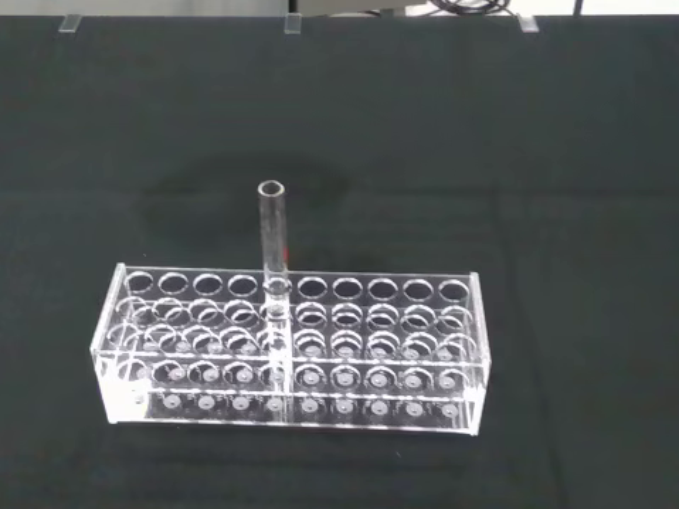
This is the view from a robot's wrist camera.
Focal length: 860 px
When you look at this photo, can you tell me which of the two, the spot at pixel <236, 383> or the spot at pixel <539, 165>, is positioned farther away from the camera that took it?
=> the spot at pixel <539, 165>
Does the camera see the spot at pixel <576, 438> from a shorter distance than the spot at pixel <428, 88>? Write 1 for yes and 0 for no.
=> 1
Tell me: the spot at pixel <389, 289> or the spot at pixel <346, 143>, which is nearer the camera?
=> the spot at pixel <389, 289>
